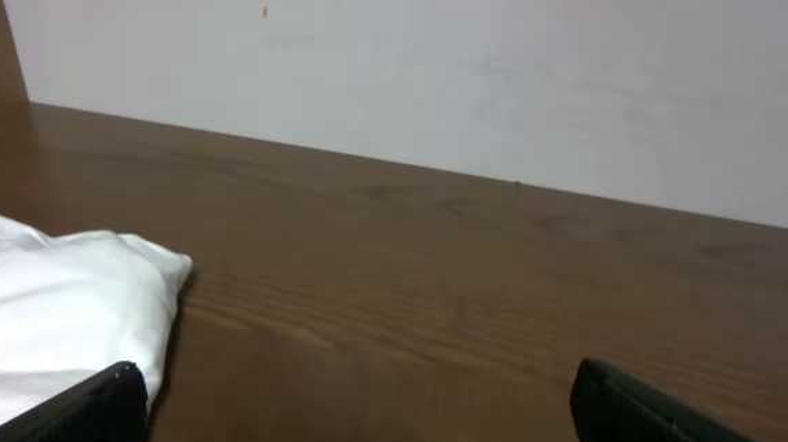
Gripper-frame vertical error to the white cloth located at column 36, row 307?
7.9 centimetres down
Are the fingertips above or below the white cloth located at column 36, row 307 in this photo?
below
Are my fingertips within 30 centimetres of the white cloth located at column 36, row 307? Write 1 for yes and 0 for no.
1
